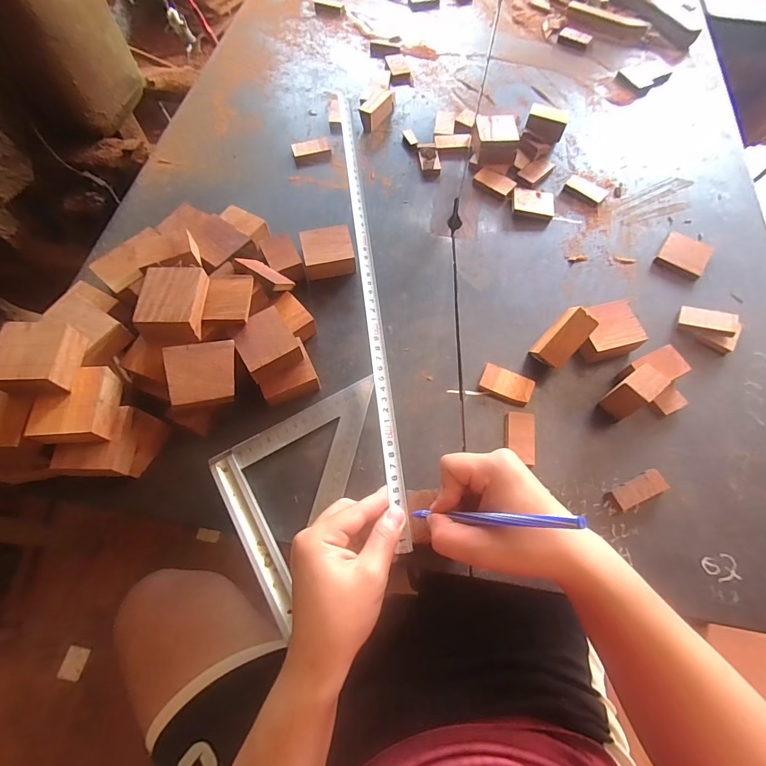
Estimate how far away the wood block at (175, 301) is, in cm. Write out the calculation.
Edge pixels: (170, 267), (170, 344)
Real span ≈ 7.6 cm
Apparent span = 344 − 267 = 77 px
Focal length ≈ 400 px
Depth = focal length × real span / apparent span = 400 × 7.6 / 77 = 39.5 cm
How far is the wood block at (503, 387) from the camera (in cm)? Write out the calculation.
Edge pixels: (481, 374), (531, 395)
Real span ≈ 5.9 cm
Apparent span = √((531 − 481)² + (395 − 374)²) = 54 px
Depth = focal length × real span / apparent span = 400 × 5.9 / 54 = 43.7 cm
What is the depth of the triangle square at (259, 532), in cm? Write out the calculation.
Edge pixels: (370, 377), (275, 623)
Real span ≈ 25.6 cm
Apparent span = √((370 − 275)² + (623 − 377)²) = 264 px
Depth = focal length × real span / apparent span = 400 × 25.6 / 264 = 38.8 cm
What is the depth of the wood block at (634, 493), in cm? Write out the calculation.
Edge pixels: (612, 505), (663, 477)
Real span ≈ 5.6 cm
Apparent span = √((663 − 612)² + (505 − 477)²) = 58 px
Depth = focal length × real span / apparent span = 400 × 5.6 / 58 = 38.6 cm
